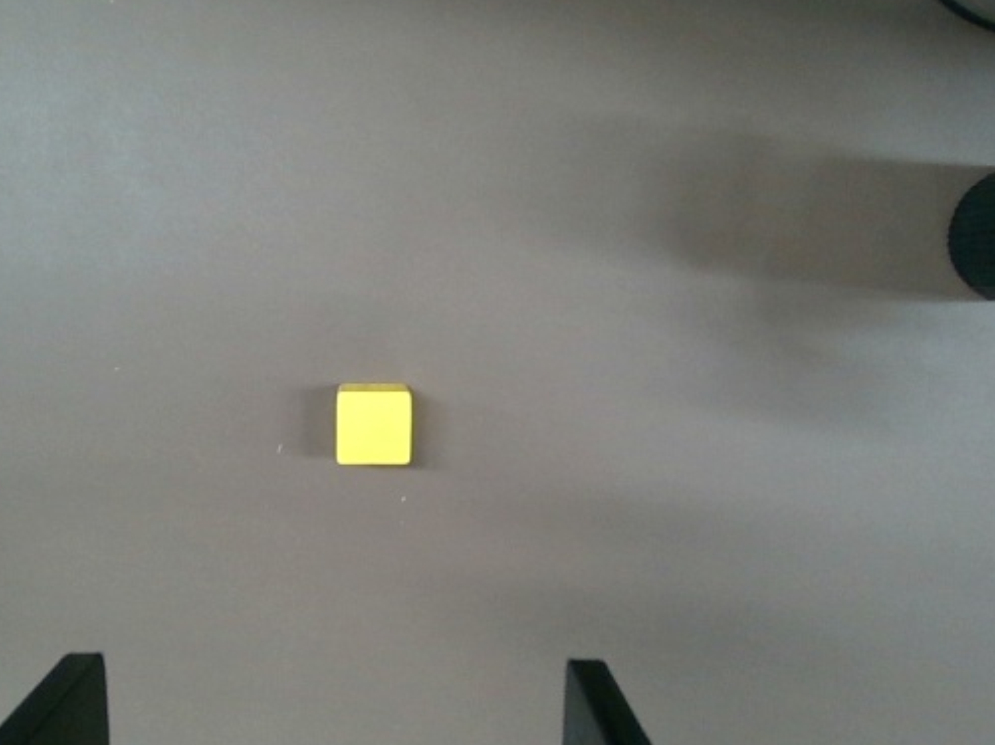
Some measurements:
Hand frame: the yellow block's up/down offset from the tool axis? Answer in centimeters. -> 0.6 centimeters up
